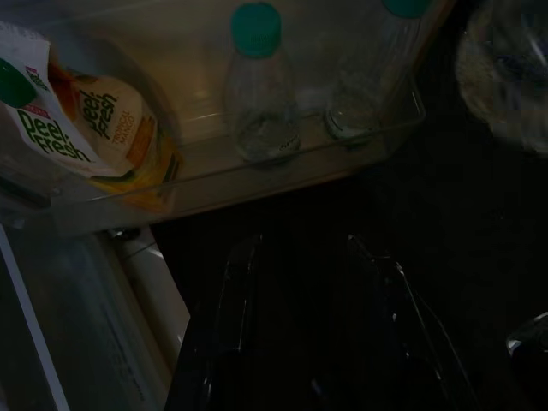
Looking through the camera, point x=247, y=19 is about 205 mm away.
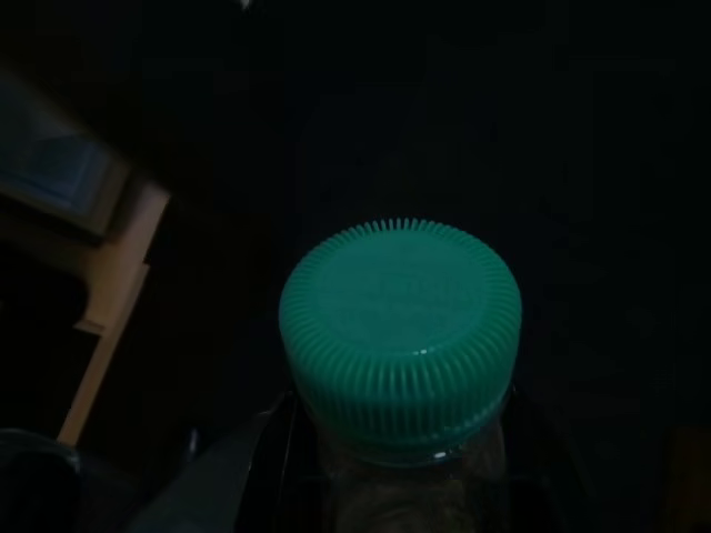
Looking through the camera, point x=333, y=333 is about 63 mm away.
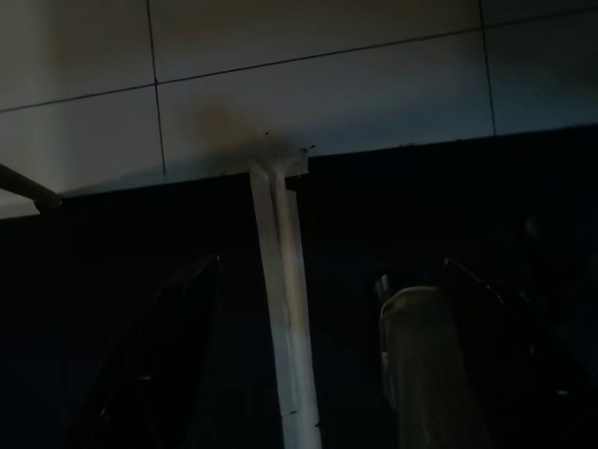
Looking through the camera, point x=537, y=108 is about 578 mm away.
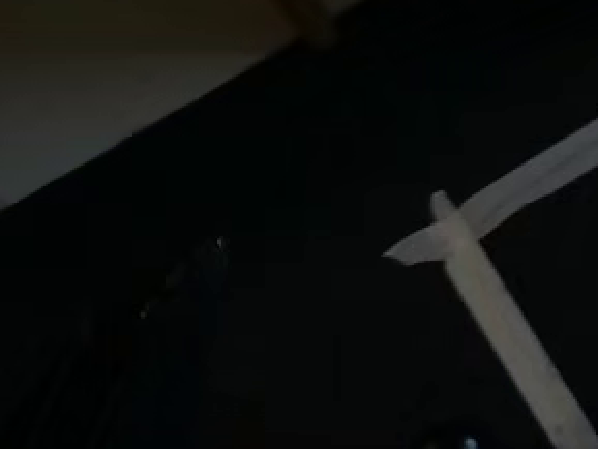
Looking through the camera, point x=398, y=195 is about 627 mm away.
